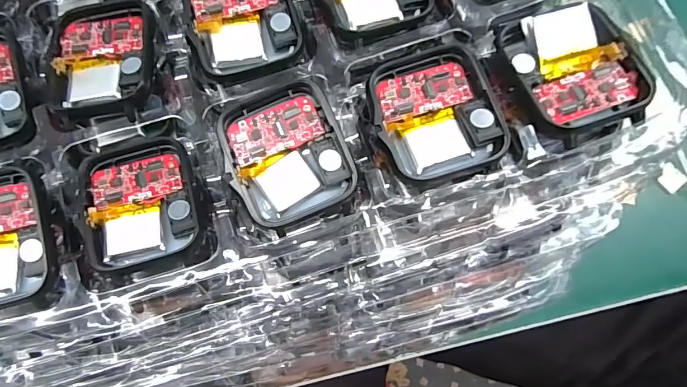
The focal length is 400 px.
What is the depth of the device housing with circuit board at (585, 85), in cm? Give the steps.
Edges: (533, 11), (591, 140)
True size ≈ 4.5 cm
Apparent size = sqrt((591 - 533)^2 + (140 - 11)^2) = 141 px
Distance = focal length * true size / apparent size = 400 * 4.5 / 141 = 12.8 cm
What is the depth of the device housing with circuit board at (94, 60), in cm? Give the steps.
Edges: (103, 4), (103, 117)
True size ≈ 3.9 cm
Apparent size = 117 - 4 = 113 px
Distance = focal length * true size / apparent size = 400 * 3.9 / 113 = 13.8 cm
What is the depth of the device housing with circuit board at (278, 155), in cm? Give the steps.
Edges: (254, 95), (309, 218)
True size ≈ 4.4 cm
Apparent size = sqrt((309 - 254)^2 + (218 - 95)^2) = 135 px
Distance = focal length * true size / apparent size = 400 * 4.4 / 135 = 13.0 cm
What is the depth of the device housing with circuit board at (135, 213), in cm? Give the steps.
Edges: (144, 143), (144, 264)
True size ≈ 4.0 cm
Apparent size = 264 - 143 = 121 px
Distance = focal length * true size / apparent size = 400 * 4.0 / 121 = 13.2 cm
